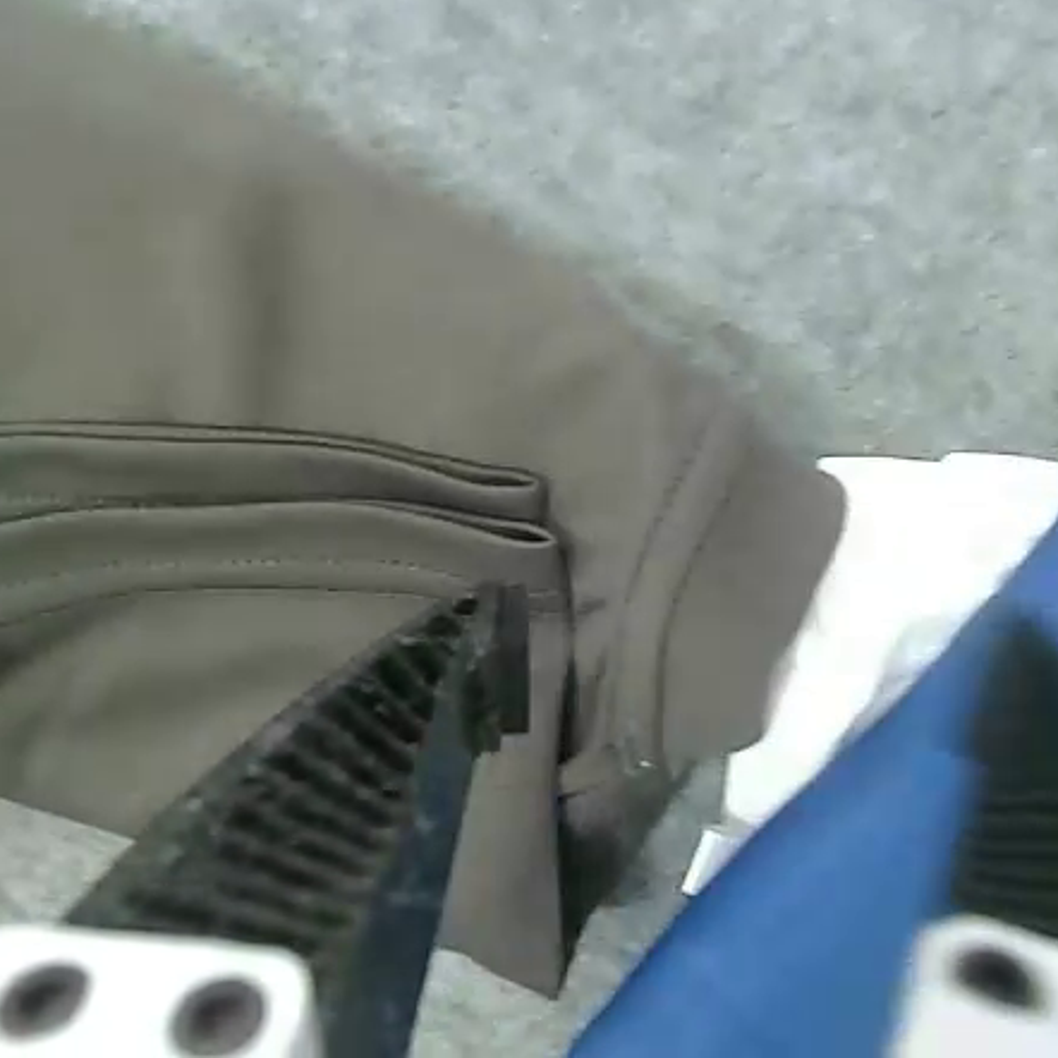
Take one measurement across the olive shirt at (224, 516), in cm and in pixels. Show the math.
Physical span: about 12.8 cm
Edge pixels: (104, 824), (364, 160)
Apparent span = sqrt((364 - 104)^2 + (824 - 160)^2) = 713 px
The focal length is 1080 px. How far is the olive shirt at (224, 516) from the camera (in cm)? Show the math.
Depth = focal length * physical span / apparent span = 1080 * 12.8 / 713 = 19.4 cm
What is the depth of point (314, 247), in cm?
17.8
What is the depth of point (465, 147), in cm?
17.3
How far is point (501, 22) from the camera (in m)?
0.167
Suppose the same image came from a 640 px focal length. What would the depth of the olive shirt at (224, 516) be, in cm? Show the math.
Depth = focal length * physical span / apparent span = 640 * 12.8 / 713 = 11.5 cm
